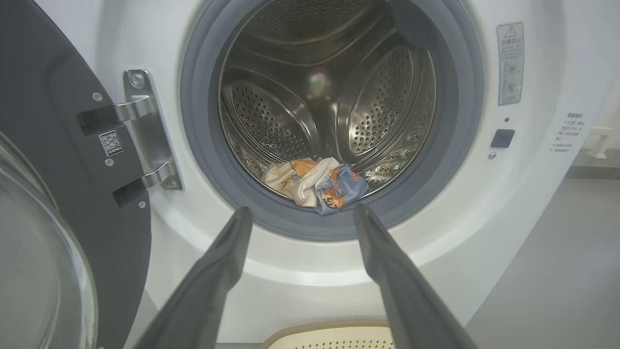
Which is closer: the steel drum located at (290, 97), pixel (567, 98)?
Pixel (567, 98)
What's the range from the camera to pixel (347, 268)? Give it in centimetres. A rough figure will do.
~37 cm
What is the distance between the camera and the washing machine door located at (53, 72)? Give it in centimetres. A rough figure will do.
~16 cm
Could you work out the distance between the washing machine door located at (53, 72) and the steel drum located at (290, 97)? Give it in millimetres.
~457 mm
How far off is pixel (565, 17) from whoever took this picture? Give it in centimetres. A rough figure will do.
~19 cm
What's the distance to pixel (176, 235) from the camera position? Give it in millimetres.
~311 mm
